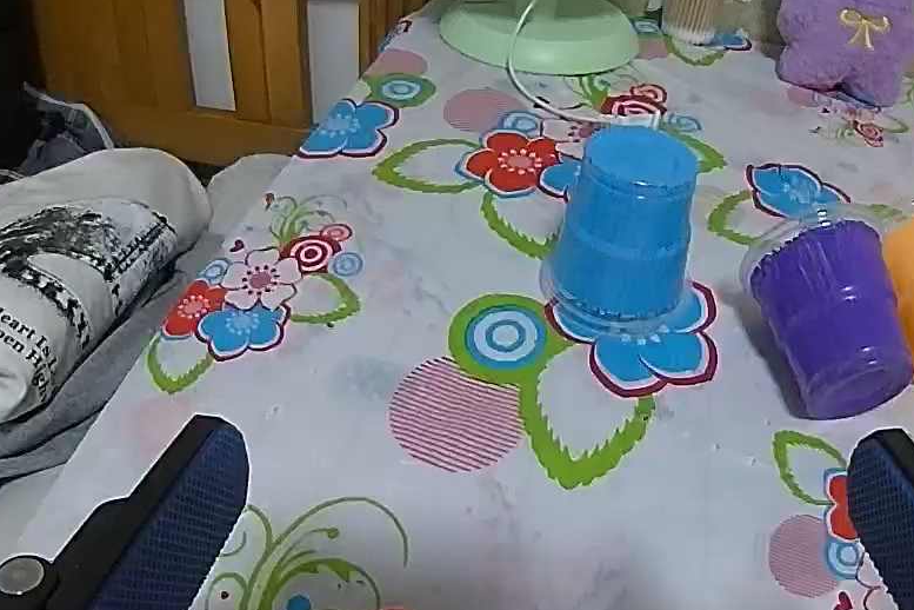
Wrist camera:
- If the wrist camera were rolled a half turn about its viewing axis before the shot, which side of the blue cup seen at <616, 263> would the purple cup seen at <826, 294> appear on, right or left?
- Left
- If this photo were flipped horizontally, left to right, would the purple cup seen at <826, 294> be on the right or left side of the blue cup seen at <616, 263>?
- Left
